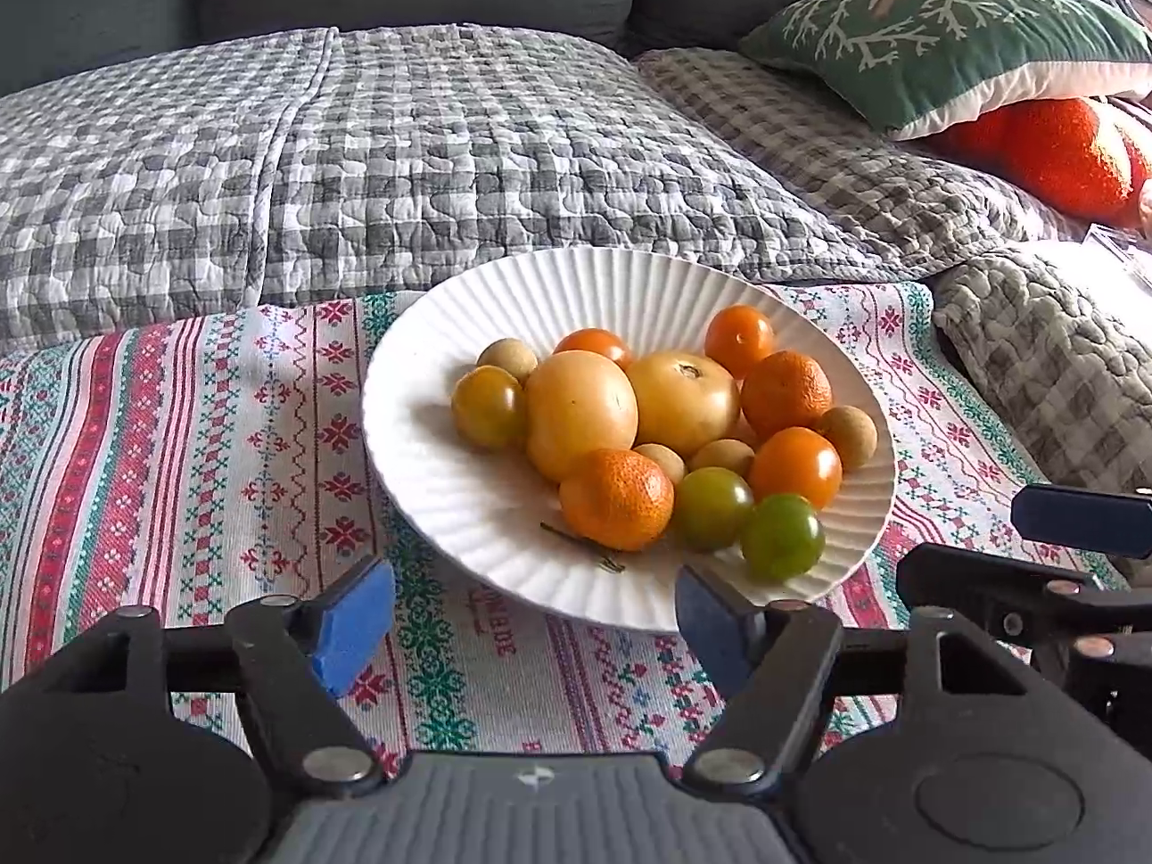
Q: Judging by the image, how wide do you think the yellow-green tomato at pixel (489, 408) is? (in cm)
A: 2.7 cm
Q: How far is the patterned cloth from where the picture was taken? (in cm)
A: 24.7 cm
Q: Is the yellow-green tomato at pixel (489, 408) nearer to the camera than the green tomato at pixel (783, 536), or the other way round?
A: the green tomato
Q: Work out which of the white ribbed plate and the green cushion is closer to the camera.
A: the white ribbed plate
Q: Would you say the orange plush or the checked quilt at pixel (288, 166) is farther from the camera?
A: the orange plush
